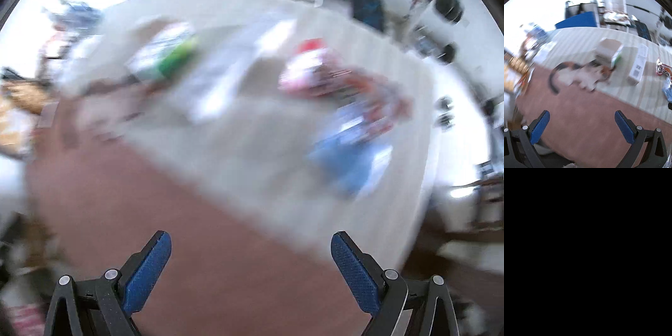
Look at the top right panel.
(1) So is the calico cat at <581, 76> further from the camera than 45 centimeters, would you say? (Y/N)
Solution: N
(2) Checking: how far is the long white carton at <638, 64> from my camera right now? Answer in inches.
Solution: Depth: 10.2 inches.
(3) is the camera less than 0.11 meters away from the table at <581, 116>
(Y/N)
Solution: N
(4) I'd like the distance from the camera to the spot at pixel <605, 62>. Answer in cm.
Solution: Its depth is about 29.3 centimeters.
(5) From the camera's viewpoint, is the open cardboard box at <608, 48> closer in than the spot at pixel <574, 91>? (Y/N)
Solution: Y
